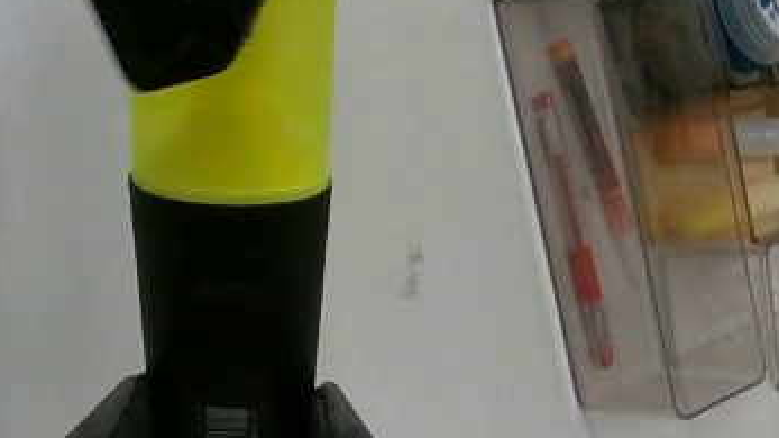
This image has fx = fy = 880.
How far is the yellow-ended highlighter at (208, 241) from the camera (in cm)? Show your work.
Real size ≈ 2.6 cm
Opposite edges: (135, 239), (323, 246)
Size in the image = √((323 - 135)² + (246 - 239)²) = 188 px
Depth = focal length · real size / size in the image = 880 · 2.6 / 188 = 12.2 cm
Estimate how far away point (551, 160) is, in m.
0.467
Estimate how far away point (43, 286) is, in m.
0.334
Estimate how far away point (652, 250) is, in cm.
50.1
